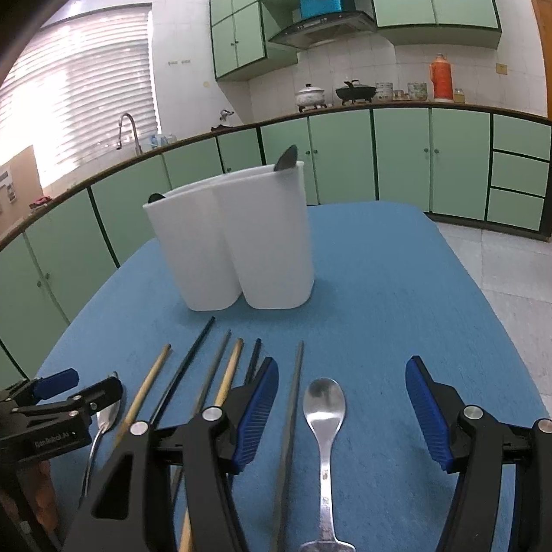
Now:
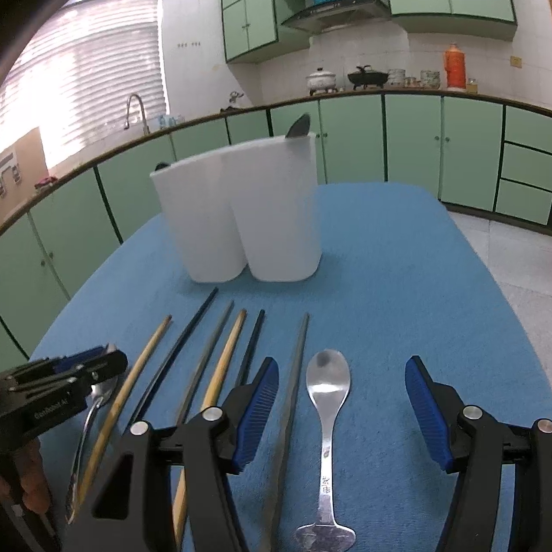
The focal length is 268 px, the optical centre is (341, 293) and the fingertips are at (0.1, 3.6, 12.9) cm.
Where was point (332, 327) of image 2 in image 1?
[328, 354]
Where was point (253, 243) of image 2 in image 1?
[247, 271]
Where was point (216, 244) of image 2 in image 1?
[212, 274]
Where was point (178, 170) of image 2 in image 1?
[171, 202]
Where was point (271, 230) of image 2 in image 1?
[264, 260]
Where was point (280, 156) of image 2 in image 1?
[270, 187]
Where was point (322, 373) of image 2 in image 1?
[319, 402]
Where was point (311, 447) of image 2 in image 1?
[311, 471]
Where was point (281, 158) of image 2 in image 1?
[272, 190]
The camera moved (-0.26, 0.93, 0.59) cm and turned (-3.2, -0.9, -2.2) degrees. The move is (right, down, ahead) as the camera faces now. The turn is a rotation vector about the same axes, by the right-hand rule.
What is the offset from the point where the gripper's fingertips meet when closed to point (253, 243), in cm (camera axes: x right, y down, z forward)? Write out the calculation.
Same point in image 1: (247, 271)
Lens distortion: too large to triangulate
Estimated depth ≈ 21.5 cm
Right of the camera ≈ -7.5 cm
Down from the camera ≈ -4.2 cm
Offset = (right, down, depth) − fingertips = (-7.5, -4.2, 21.5) − (0.1, 3.6, 12.9) = (-7.6, -7.8, 8.6) cm
Between the fingers? no
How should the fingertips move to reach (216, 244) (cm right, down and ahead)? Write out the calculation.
Same point in image 1: (212, 274)
Lens distortion: too large to triangulate
Estimated depth ≈ 22.2 cm
Right of the camera ≈ -11.4 cm
Down from the camera ≈ -4.4 cm
Offset = (right, down, depth) − fingertips = (-11.4, -4.4, 22.2) − (0.1, 3.6, 12.9) = (-11.5, -8.0, 9.3) cm
Between the fingers? no
